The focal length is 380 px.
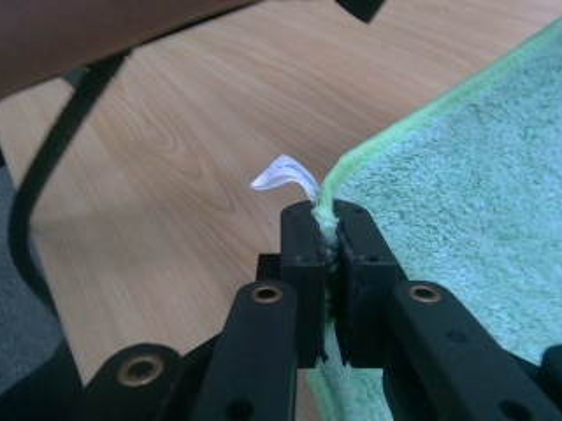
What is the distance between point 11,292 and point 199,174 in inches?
39.84

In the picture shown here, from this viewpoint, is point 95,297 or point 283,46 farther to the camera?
point 283,46

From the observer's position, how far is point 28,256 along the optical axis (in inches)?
8.59

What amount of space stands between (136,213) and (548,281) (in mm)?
214

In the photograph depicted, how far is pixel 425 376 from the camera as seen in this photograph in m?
0.06

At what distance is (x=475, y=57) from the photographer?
0.31m

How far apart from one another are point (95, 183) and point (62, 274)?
0.233 ft

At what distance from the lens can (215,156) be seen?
0.26 m

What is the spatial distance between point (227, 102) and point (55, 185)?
0.442ft

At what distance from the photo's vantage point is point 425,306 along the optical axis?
66 mm

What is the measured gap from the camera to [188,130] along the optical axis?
280 mm

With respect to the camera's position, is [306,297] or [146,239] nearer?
[306,297]

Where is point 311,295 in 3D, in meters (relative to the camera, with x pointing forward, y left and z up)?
(0.078, -0.006, -0.018)

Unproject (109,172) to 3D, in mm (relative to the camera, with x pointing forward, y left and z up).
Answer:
(256, 114, 25)

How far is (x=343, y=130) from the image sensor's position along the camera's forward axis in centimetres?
26.0

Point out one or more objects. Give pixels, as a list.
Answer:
- cable [27, 195]
- white tag [281, 172]

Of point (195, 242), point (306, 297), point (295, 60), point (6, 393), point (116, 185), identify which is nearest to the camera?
point (306, 297)

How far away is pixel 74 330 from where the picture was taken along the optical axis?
179 millimetres
